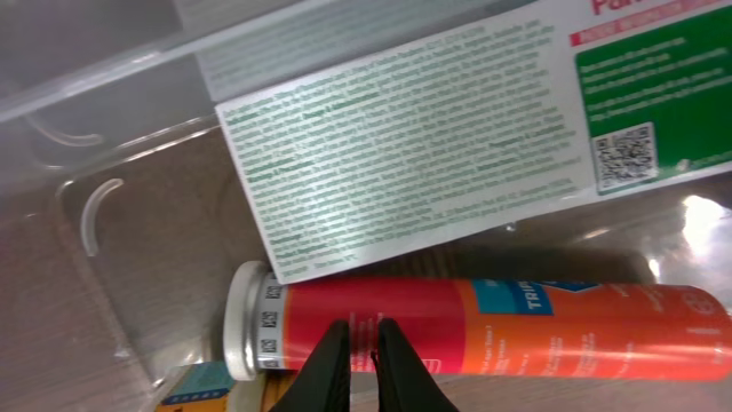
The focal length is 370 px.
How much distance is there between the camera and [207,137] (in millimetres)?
122

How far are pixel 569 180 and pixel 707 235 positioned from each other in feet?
0.250

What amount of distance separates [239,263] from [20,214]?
81mm

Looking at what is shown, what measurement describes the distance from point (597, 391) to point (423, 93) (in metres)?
0.132

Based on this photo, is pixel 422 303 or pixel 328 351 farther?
pixel 422 303

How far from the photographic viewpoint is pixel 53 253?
0.135 m

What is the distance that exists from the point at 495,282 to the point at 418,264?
29 millimetres

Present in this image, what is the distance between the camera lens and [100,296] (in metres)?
0.138

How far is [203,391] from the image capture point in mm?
111

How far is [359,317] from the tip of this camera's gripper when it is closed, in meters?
0.005

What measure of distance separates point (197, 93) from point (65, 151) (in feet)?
0.171

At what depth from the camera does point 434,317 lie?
9.8cm

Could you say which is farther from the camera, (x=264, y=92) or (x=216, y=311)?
(x=216, y=311)

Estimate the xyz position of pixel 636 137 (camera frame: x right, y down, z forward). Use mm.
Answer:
(62, -16, 84)

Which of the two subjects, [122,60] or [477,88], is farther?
[122,60]

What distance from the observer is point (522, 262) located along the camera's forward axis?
0.418ft

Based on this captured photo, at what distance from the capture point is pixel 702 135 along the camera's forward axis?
0.275 feet

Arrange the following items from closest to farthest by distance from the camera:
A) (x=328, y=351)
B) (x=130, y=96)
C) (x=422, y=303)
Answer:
(x=328, y=351) < (x=422, y=303) < (x=130, y=96)

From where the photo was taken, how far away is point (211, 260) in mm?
133

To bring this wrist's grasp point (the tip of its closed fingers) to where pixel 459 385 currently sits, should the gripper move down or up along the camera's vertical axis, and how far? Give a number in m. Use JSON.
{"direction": "down", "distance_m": 0.033}

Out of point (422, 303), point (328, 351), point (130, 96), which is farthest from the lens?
point (130, 96)

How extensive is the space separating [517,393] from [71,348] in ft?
0.570

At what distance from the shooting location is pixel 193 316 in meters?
0.138

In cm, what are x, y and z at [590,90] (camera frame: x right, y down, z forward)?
(5.0, -2.6, 8.3)

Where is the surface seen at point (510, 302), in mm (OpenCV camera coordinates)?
(39, 26, 100)

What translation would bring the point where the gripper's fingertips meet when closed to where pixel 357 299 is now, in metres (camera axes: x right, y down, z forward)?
(-0.001, -0.009, 0.005)

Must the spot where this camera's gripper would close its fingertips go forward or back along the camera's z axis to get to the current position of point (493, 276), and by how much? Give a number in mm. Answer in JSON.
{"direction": "forward", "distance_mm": 34}
